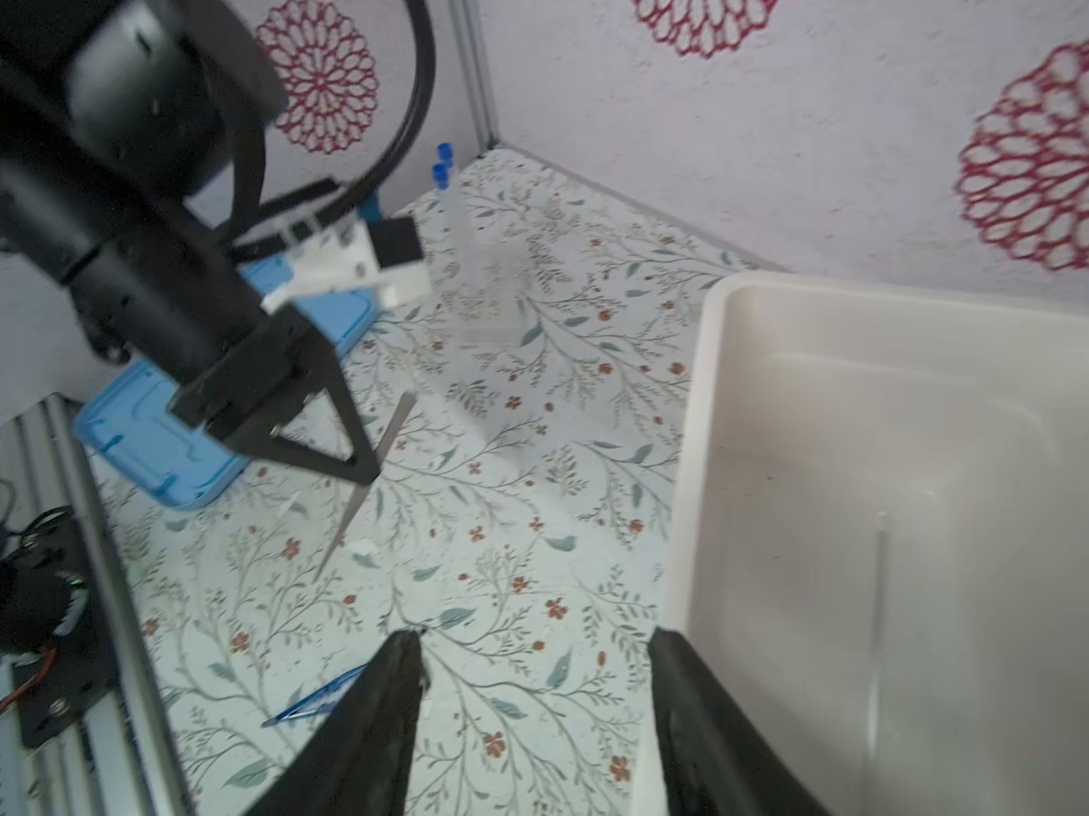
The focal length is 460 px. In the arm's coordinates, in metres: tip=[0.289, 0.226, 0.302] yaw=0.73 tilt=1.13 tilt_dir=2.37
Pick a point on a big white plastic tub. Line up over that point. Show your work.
Big white plastic tub: pixel (978, 417)
Spot straight below the gripper: (590, 735)
Gap right in the image: about 0.289 m
Gap up in the image: about 0.163 m
Image right, in the arm's axes = (cos(yaw), sin(yaw)) = (cos(0.73), sin(0.73)) = (0.745, 0.667)
Image up, in the arm's axes = (-sin(yaw), cos(yaw)) = (-0.667, 0.745)
Move = gap right * image right + gap up * image up = 0.289 * (0.745, 0.667) + 0.163 * (-0.667, 0.745) = (0.107, 0.314) m
New position = tip + move = (0.289, 0.226) + (0.107, 0.314) = (0.396, 0.540) m
Length of the move = sqrt(0.107^2 + 0.314^2) = 0.332 m
Already lined up (within 0.02 m)? 0.332 >= 0.02, so no
